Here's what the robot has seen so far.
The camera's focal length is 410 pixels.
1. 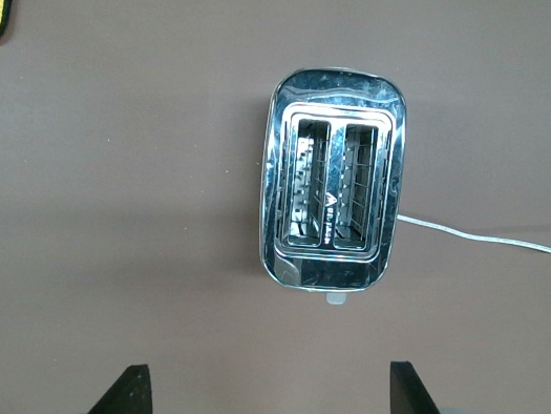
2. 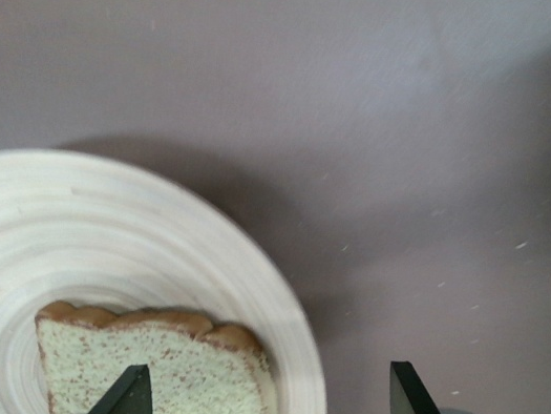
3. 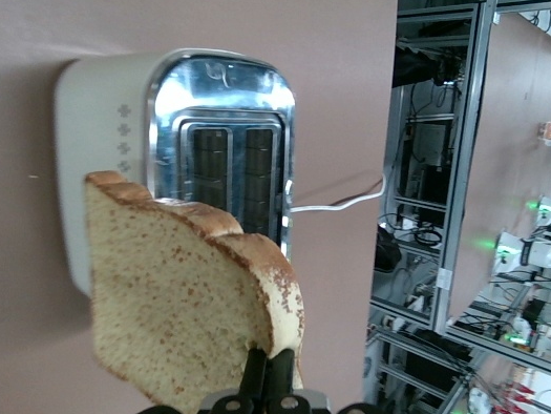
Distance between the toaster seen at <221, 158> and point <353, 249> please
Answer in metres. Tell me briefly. ~0.59 meters
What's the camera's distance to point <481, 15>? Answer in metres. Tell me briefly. 1.24 meters from the camera.
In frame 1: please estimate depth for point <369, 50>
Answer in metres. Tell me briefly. Estimated at 0.60 meters.
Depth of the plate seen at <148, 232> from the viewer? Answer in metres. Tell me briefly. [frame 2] About 0.23 meters from the camera.
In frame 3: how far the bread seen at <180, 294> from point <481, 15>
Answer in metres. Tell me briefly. Straight line: 1.41 meters.
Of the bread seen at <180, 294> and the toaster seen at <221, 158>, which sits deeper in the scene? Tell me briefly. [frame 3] The toaster.
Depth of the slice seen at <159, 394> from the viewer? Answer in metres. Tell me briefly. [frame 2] Roughly 0.25 meters.
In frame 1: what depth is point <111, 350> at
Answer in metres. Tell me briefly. Close to 0.67 meters.
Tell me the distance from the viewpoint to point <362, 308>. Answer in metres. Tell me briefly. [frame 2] 0.26 meters, roughly.
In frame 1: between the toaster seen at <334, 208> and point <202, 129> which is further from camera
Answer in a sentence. Point <202, 129> is more distant.
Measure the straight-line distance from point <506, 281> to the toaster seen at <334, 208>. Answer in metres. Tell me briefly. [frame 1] Roughly 0.39 meters in a straight line.
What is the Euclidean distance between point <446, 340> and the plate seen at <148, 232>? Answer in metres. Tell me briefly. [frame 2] roughly 0.20 meters
